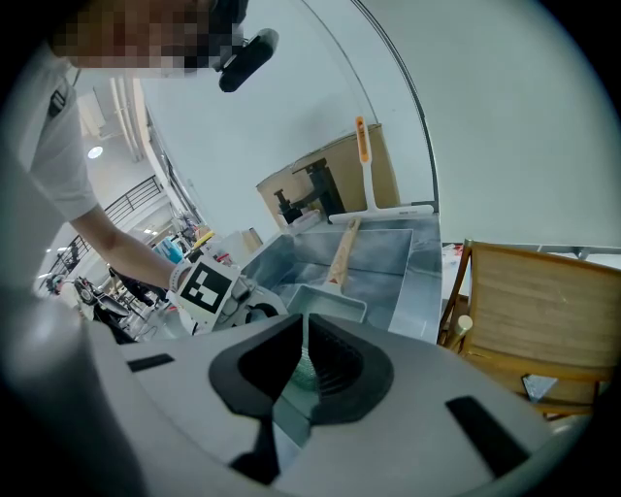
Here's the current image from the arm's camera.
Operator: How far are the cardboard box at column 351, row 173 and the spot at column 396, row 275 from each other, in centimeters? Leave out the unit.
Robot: 29.1
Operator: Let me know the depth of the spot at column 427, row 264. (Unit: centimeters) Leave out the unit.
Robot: 16.9
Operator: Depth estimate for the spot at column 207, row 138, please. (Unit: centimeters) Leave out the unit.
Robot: 69.0
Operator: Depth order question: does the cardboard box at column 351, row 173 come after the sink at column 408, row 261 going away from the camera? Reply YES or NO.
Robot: YES
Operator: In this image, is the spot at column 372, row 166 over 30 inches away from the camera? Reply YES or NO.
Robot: NO
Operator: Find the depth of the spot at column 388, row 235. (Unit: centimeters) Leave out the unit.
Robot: 27.8
